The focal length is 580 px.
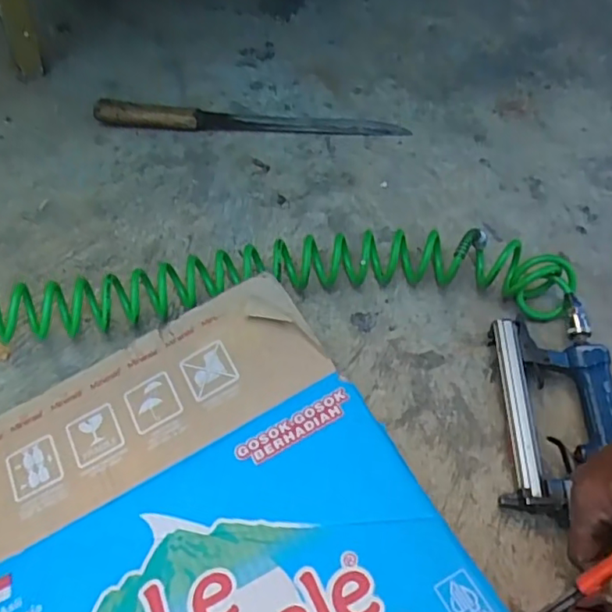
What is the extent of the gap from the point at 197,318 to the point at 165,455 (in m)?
0.139

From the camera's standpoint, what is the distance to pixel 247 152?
0.746m

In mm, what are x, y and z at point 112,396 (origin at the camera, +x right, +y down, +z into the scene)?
(-188, 88, 563)

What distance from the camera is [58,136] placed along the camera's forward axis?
2.515 feet

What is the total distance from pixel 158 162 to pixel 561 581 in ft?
2.094

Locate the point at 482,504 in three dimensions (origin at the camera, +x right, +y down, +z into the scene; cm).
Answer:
(16.0, 18.1, 52.7)

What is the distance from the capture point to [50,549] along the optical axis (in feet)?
1.623

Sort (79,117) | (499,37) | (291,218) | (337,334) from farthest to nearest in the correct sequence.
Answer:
(499,37) → (79,117) → (291,218) → (337,334)

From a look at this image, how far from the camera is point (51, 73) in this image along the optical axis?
0.826 m

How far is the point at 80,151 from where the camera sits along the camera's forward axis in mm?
756

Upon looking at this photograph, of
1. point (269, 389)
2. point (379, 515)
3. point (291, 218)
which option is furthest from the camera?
point (291, 218)

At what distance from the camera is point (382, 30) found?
0.886 m

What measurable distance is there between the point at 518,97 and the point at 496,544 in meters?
0.615

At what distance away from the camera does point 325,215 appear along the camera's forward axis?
70.3cm

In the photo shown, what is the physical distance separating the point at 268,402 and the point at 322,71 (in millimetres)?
511

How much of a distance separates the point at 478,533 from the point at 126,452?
0.326 metres

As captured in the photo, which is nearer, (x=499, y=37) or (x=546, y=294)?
(x=546, y=294)

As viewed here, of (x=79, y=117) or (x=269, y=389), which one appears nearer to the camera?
(x=269, y=389)

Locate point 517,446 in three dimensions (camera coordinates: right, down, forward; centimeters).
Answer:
(19.2, 12.7, 52.4)

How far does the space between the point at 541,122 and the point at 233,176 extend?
16.90 inches

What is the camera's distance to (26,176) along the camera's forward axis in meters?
0.732

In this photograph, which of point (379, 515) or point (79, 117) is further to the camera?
point (79, 117)

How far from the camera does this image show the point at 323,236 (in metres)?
0.688
